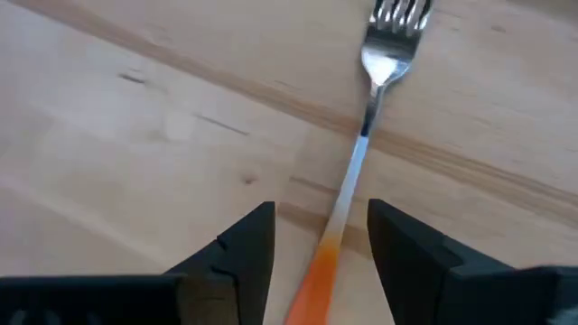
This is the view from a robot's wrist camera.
need to line up on the orange-handled fork at (357, 172), how much each way
Answer in inches.
0.6 inches to the right / 0.3 inches up
Along the approach direction, how far must the gripper still advance to reach the orange-handled fork at (357, 172)? Answer in inches.
Roughly 0.8 inches
